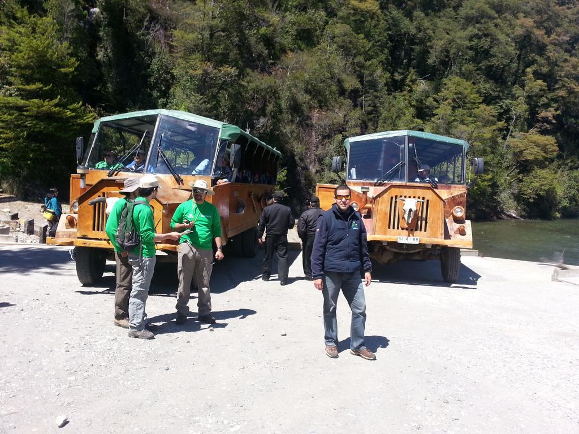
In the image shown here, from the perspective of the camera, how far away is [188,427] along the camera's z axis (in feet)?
12.1

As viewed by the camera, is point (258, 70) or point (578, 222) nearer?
point (258, 70)

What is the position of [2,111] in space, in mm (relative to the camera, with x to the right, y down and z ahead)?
(-12262, -4530, 21203)

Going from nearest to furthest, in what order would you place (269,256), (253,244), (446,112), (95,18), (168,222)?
1. (168,222)
2. (269,256)
3. (253,244)
4. (95,18)
5. (446,112)

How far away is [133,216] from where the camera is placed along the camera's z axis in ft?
17.8

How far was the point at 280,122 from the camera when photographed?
27.2 meters

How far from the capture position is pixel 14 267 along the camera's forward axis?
9.25 m

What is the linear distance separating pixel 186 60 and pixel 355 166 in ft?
55.2

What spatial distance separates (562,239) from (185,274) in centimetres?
2411

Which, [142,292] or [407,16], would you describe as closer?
[142,292]

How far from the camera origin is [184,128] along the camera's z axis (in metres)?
8.57

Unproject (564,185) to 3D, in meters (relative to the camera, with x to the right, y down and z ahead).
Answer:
(22.44, -2.57, 40.56)

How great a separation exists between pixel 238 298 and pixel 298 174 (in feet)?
65.5

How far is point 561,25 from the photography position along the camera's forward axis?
165ft

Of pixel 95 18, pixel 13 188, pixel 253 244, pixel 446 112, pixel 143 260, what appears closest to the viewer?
pixel 143 260

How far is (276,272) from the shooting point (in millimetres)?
10508

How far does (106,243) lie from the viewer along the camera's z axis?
24.2 feet

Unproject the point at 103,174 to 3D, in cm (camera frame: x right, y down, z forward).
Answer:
(-310, -71, 825)

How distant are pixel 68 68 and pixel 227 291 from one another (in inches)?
721

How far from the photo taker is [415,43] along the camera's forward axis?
148 feet

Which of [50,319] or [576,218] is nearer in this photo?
[50,319]

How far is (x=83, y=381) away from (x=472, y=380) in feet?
11.9

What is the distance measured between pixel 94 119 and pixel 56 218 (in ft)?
41.6
